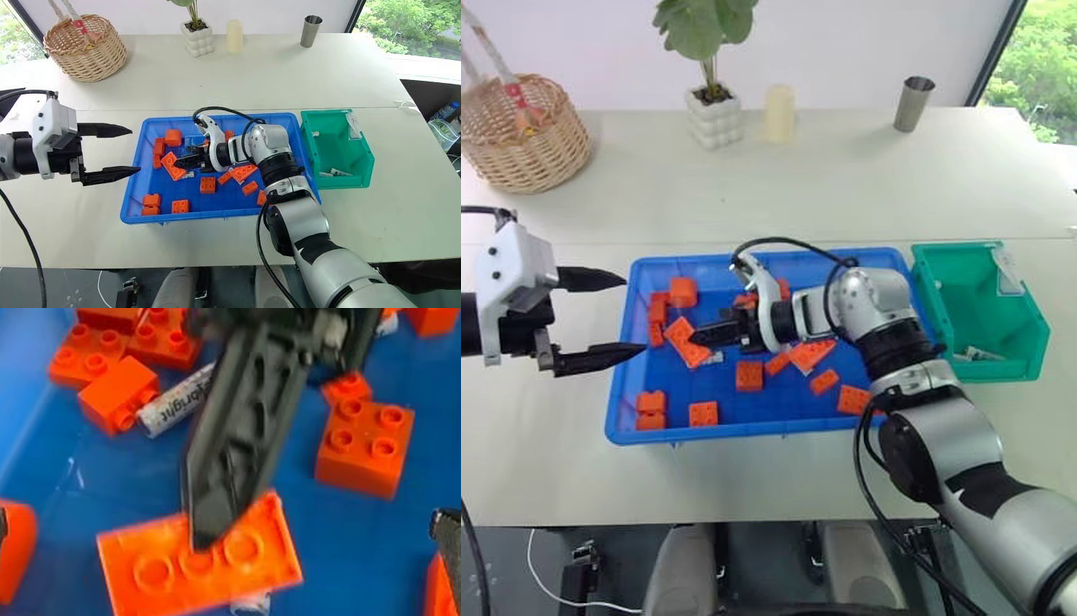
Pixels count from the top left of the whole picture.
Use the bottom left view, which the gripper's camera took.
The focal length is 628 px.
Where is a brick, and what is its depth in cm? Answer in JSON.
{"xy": [198, 558], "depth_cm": 18.0}
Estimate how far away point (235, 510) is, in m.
0.175
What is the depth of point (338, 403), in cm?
23.7
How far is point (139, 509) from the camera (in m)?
0.245
